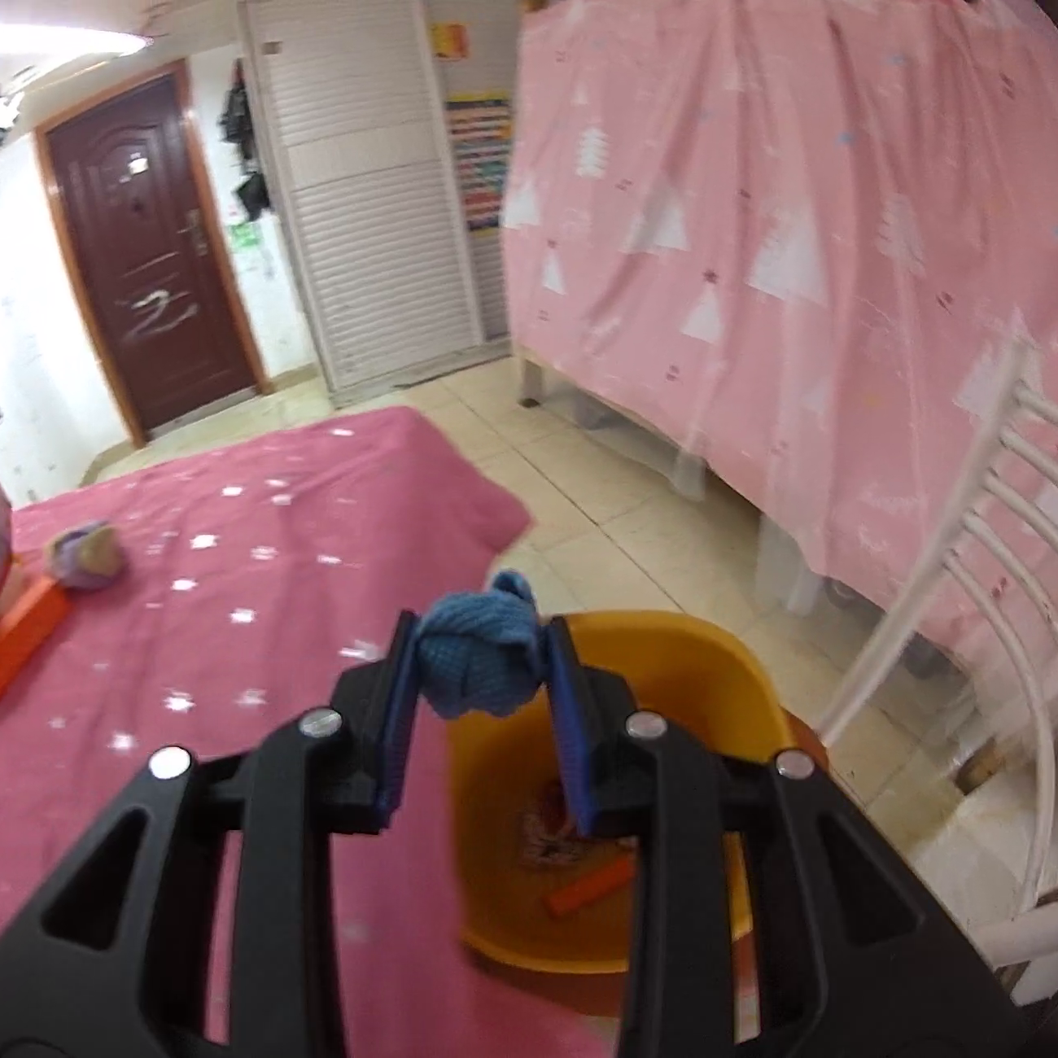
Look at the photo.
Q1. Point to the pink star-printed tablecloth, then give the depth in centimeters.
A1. 277,570, 23.9 centimetres

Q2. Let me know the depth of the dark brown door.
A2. 201.8 centimetres.

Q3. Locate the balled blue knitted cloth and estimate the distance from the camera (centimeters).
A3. 478,656, 10.5 centimetres

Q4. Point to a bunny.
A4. I can't find the bunny in this picture.

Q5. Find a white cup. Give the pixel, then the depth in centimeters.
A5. I can't spot any white cup.

